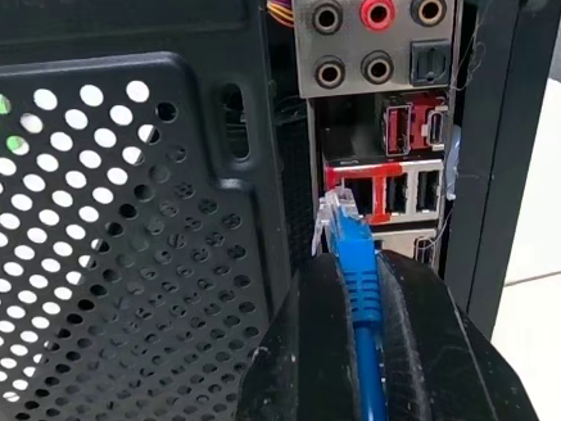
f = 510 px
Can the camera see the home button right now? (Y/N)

N.

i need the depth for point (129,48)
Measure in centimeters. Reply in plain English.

Close to 11.5 cm.

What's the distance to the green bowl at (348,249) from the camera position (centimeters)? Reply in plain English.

I can't spot any green bowl.

